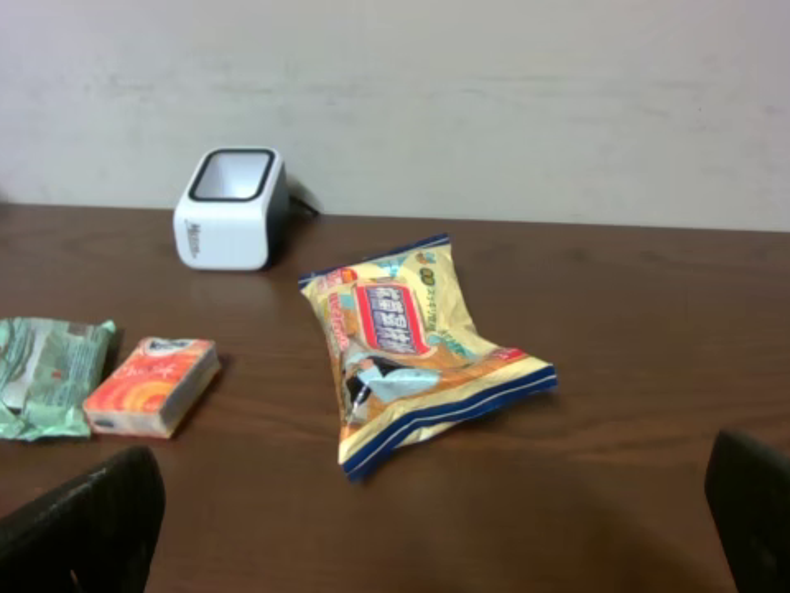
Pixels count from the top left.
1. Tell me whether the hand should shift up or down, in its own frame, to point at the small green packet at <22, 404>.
down
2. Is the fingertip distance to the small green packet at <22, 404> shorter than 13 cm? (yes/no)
no
